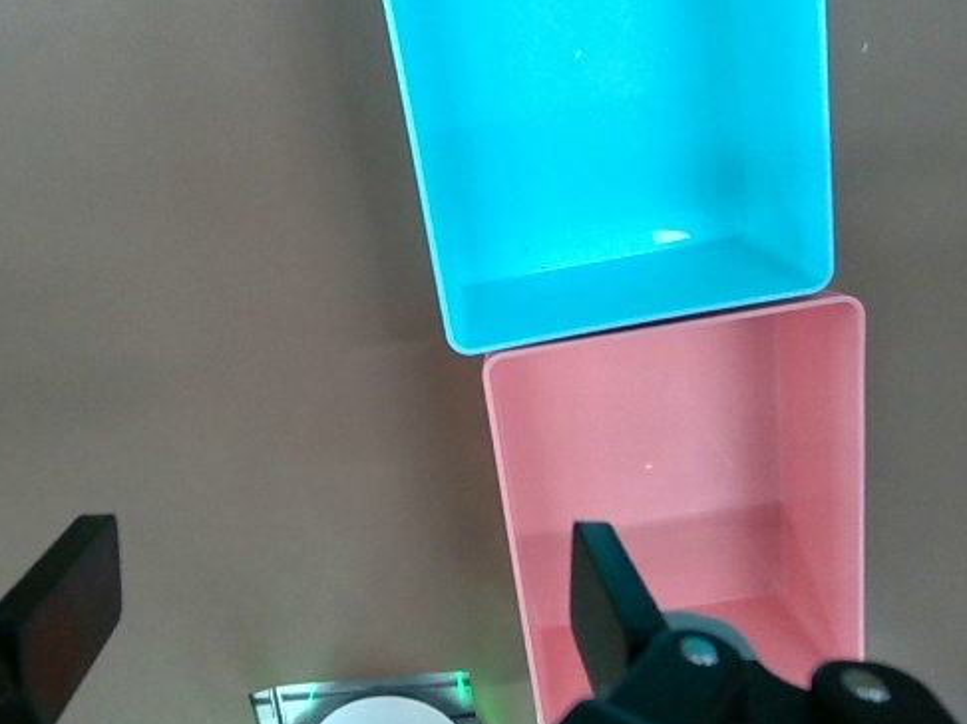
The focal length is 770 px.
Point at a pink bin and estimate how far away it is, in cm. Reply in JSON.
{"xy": [705, 434], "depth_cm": 60.9}
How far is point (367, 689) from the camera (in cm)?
68.1
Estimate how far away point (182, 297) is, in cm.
57.7
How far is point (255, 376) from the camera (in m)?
0.595
